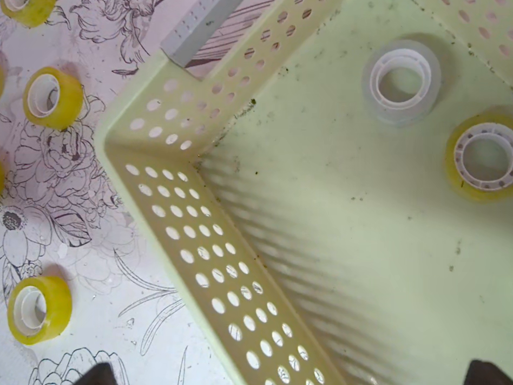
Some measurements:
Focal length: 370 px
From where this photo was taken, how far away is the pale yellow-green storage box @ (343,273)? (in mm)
236 millimetres.

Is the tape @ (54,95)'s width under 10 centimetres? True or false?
True.

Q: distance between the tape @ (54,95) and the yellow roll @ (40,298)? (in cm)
16.8 centimetres.

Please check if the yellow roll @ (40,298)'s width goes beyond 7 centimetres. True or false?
False.

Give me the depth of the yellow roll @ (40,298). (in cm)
31.0 centimetres.

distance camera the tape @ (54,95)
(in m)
0.334 metres.

